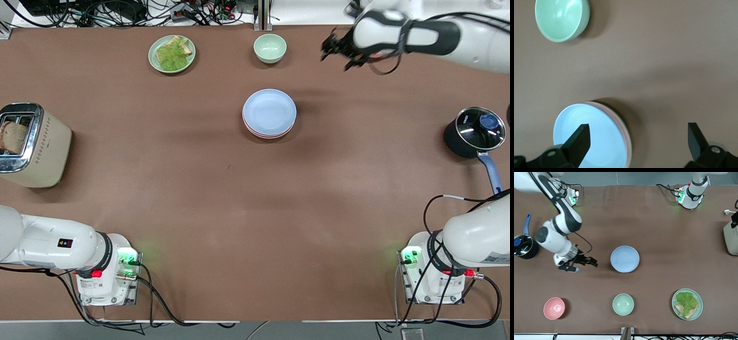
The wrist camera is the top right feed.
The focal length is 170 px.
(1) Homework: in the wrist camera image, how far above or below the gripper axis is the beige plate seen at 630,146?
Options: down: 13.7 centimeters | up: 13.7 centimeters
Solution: down: 13.7 centimeters
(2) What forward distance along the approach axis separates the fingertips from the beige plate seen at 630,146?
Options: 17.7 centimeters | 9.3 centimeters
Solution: 17.7 centimeters
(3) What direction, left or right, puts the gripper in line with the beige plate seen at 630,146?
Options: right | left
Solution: left
